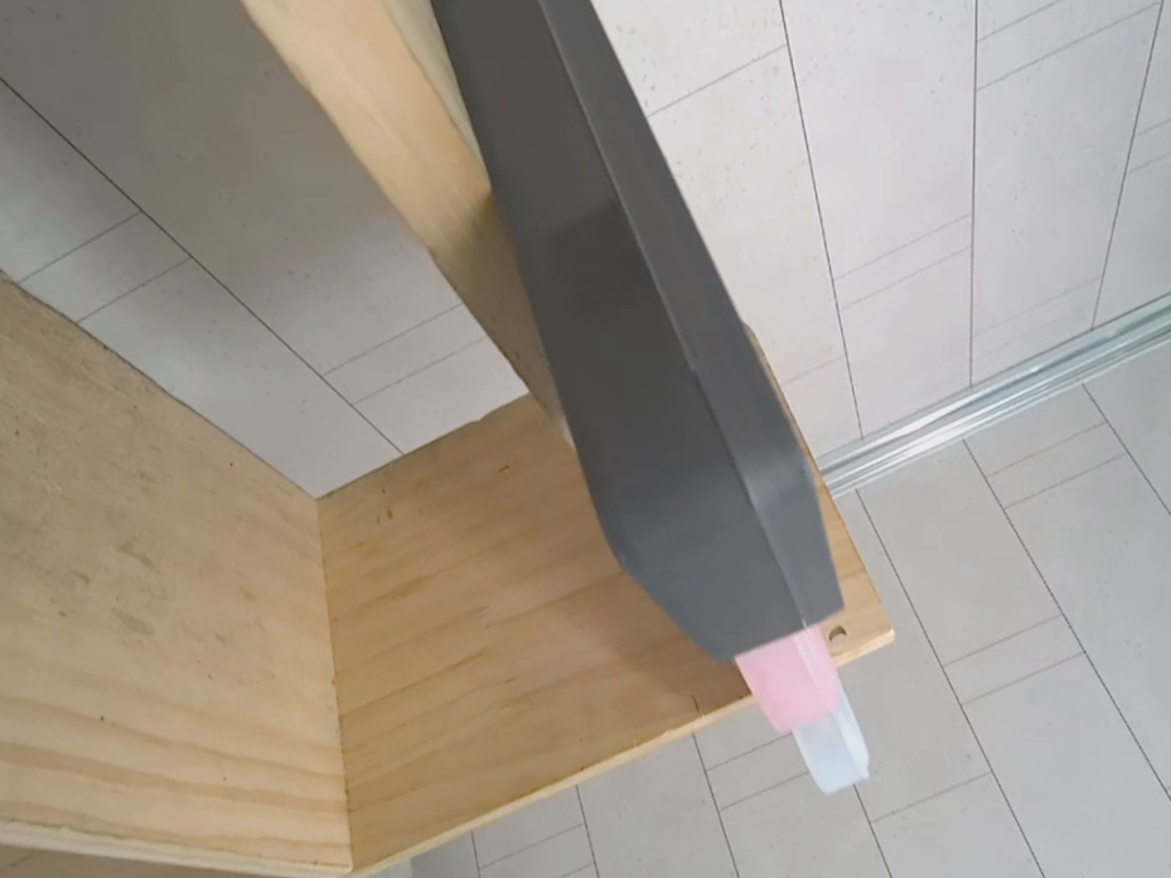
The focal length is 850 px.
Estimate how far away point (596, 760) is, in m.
0.373
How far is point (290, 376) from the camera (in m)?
0.591
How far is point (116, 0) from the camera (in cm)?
39.1
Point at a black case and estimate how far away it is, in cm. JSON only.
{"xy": [614, 242], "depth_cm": 12.3}
